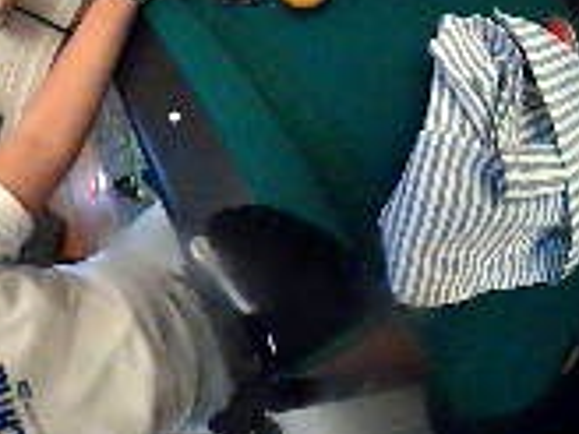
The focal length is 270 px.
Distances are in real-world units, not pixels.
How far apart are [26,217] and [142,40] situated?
272mm

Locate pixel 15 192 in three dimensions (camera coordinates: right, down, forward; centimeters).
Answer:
(-26.9, -1.2, 18.1)

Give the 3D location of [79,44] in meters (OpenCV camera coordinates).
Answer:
(-0.225, -0.200, 0.205)

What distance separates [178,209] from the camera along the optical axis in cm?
26.3

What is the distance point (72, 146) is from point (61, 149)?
1.4 centimetres

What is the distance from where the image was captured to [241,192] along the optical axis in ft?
0.826

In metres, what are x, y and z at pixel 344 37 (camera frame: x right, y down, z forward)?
(0.070, -0.172, 0.252)

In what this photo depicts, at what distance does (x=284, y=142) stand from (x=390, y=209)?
0.335 feet

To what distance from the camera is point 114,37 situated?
0.227 metres

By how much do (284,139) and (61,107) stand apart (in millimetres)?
249

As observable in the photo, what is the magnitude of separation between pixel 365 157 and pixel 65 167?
1.065 ft

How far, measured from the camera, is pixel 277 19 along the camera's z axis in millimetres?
263

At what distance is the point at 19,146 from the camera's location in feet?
0.612

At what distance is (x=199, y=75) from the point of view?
0.784 ft

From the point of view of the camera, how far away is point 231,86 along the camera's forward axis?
9.29 inches

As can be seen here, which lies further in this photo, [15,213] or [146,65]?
[146,65]

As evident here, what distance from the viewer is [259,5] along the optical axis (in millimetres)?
266

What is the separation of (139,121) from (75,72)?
0.327 feet

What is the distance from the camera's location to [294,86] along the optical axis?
0.864 ft
